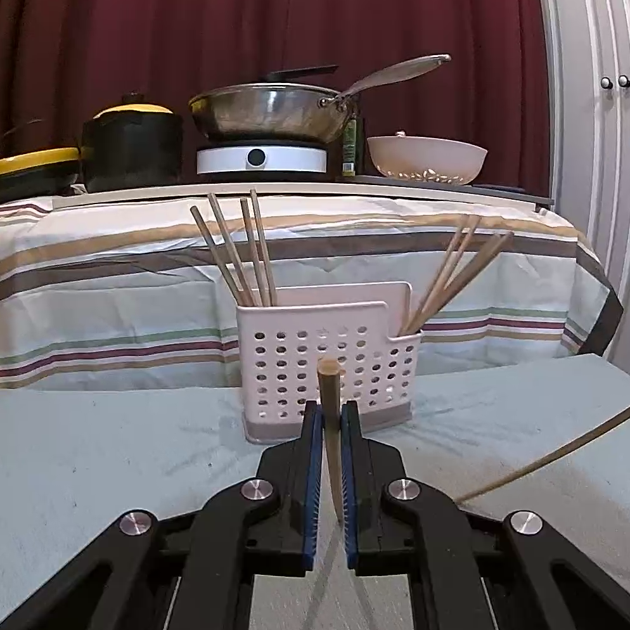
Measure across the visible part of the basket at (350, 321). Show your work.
True span ≈ 17.7 cm
Edge pixels: (241, 367), (417, 356)
Span in the image = √((417 − 241)² + (367 − 356)²) = 176 px
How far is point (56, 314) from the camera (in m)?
0.492
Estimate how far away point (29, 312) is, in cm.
47.2
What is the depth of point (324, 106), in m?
0.586
